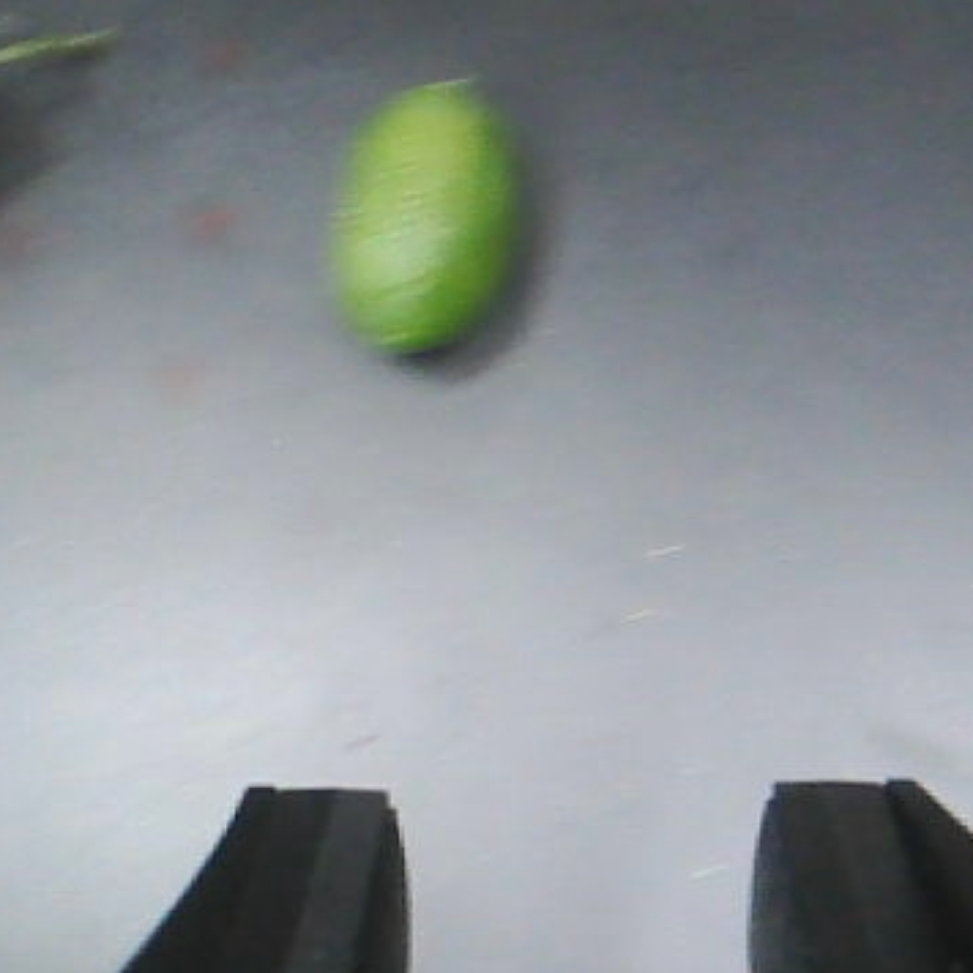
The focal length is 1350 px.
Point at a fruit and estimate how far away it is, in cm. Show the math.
Position in the image: (427, 214)
Edge pixels: (426, 88), (426, 348)
Size in the image = 348 - 88 = 260 px
Real size: about 7.3 cm
Depth = focal length * real size / size in the image = 1350 * 7.3 / 260 = 37.9 cm
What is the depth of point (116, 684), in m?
0.393
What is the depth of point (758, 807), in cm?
37.3
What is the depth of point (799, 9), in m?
0.427
